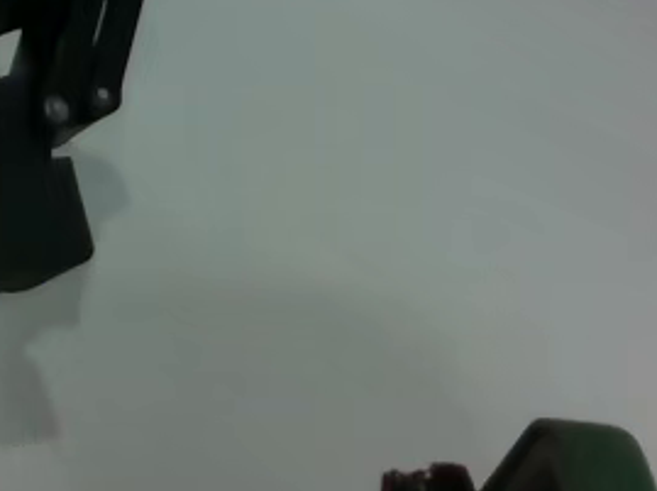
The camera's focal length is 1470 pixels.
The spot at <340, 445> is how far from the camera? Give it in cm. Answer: Approximately 38.2cm.
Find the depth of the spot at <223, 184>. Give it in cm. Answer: Roughly 41.3cm.
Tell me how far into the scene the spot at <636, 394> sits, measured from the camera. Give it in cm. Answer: It's about 47.0cm away.
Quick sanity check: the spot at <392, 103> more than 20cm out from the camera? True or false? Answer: true
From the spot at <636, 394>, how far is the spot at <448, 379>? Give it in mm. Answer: The distance is about 78mm.
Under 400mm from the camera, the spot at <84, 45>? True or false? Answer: true
